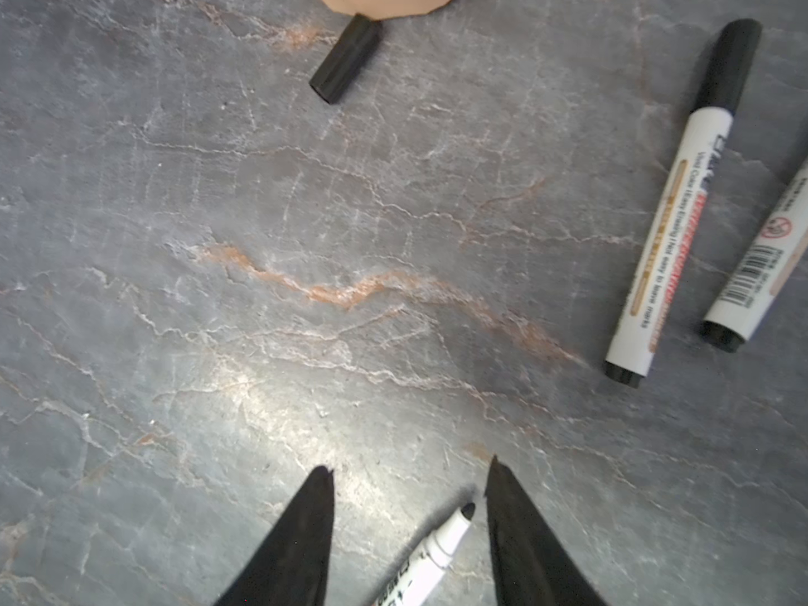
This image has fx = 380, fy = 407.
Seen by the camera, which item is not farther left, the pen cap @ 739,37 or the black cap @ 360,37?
The pen cap
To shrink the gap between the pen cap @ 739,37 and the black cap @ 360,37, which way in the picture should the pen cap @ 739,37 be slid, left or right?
Left
